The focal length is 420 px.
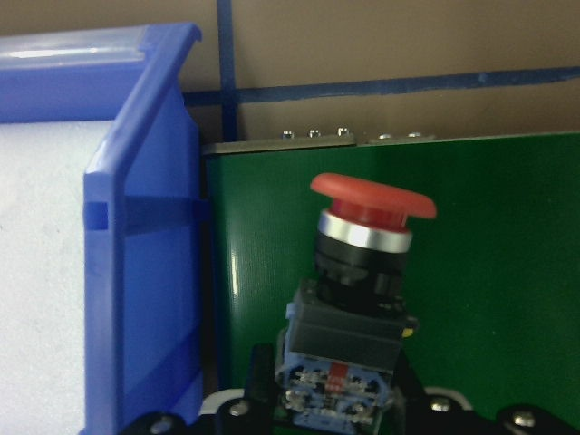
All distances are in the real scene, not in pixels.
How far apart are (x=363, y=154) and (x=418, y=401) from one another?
0.122 metres

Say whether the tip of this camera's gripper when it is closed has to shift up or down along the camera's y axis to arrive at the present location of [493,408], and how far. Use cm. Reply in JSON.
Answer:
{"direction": "down", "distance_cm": 3.4}

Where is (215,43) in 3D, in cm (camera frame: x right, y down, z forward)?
(-5.2, -11.7, 28.2)

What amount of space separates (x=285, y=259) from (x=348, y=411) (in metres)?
0.090

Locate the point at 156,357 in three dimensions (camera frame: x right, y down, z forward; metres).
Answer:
(-0.064, 0.065, 0.198)

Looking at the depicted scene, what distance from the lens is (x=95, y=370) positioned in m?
0.153

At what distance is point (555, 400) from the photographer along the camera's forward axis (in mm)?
199

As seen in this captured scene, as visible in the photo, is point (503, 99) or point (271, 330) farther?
point (503, 99)

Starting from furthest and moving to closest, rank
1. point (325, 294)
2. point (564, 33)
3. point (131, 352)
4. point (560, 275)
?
point (564, 33)
point (560, 275)
point (131, 352)
point (325, 294)

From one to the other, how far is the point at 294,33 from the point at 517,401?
24.7cm

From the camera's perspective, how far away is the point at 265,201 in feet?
0.690

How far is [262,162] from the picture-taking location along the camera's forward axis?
21.0cm

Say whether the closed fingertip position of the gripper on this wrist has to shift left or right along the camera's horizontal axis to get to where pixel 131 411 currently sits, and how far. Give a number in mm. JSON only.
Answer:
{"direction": "left", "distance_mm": 76}

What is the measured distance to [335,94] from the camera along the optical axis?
275 mm

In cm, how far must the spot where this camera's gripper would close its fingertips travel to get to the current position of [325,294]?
4.6

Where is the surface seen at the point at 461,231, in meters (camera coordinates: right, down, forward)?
(0.081, 0.006, 0.202)

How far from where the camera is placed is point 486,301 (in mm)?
201

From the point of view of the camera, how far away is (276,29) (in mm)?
277

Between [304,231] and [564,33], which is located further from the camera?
[564,33]

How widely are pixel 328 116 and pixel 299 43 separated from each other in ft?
0.170

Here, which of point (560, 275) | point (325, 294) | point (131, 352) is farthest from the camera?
point (560, 275)

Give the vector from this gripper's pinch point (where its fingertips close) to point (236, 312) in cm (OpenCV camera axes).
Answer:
(-4.1, -1.0, 5.3)

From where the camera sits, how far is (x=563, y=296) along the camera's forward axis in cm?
19.8

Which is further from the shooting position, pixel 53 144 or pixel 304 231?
pixel 53 144

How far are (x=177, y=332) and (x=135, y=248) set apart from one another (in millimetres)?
78

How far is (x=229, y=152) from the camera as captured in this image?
21.2 centimetres
